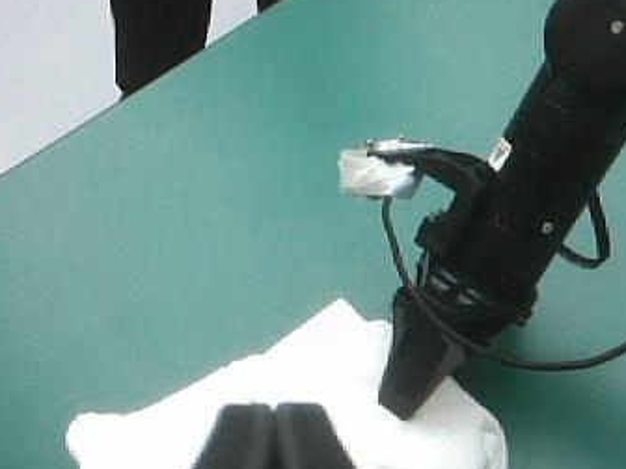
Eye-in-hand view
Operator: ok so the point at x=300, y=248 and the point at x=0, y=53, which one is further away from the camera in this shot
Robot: The point at x=0, y=53.
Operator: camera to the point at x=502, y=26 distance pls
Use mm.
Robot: 774 mm.
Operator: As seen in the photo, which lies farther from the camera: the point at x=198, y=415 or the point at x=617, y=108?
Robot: The point at x=198, y=415.
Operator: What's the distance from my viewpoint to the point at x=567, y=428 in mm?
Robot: 554 mm.
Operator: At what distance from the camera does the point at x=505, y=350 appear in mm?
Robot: 590 mm.
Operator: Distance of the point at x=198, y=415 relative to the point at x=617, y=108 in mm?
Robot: 296 mm.
